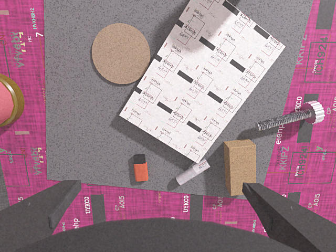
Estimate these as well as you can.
Input: Give me the range from the camera to the bolt seen at (x=307, y=112). Answer in a sentence.
Output: The camera is 36.5 cm from the bolt seen at (x=307, y=112).
Input: What is the Euclidean distance between the plug seen at (x=140, y=167) and the box seen at (x=239, y=164)? Tell me briefly.
Output: Roughly 17.5 cm in a straight line.
Input: From the book seen at (x=201, y=76), how far is the coaster seen at (x=120, y=53)? Tell me briefly.
Output: 13.6 cm or so.
